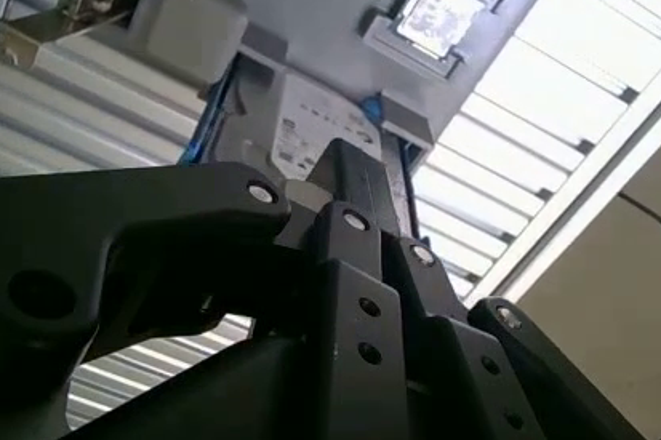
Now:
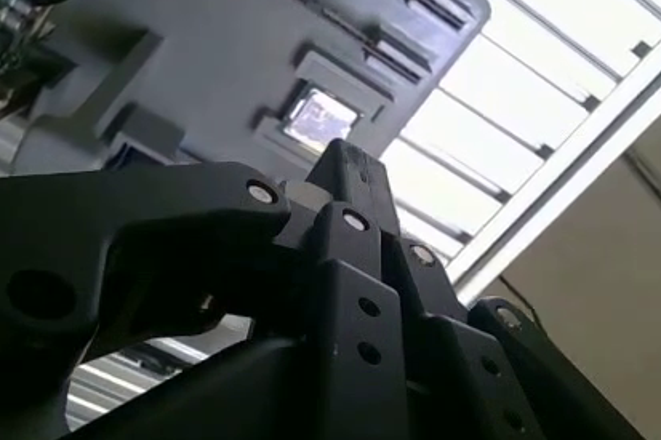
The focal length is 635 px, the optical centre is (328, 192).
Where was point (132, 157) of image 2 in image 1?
[239, 65]
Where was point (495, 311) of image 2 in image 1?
on the gripper
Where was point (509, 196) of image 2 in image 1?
[636, 94]
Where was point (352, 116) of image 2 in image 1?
[473, 5]
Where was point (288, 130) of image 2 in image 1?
[402, 29]
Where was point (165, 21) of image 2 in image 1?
out of view
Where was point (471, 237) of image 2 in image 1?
[593, 146]
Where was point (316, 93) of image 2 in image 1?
out of view
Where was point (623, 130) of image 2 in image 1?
out of view
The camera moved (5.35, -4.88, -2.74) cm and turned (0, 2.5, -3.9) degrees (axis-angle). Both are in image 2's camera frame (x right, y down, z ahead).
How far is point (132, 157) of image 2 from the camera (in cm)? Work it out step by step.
In image 1: (239, 65)
Lens distortion: small
Without the rotation = (239, 65) rotated by (0, -2.5, 3.9) degrees = (220, 57)
Parallax in y = 57 - 157 = -100 px
Pixels from centre = 57 - 192 = -135 px
Depth = (focal length × move down - pixels from centre × move ahead) / parallax = (635 × (-4.88) - (-135) × (-2.74)) / (-100) = (-3098.8 - 369.9) / (-100) = -3468.7 / (-100) = 34.7 cm
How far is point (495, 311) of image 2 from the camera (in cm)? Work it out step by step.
In image 1: it moves with the camera, so can't triangulate
Depth by eye ≈ 11.3 cm
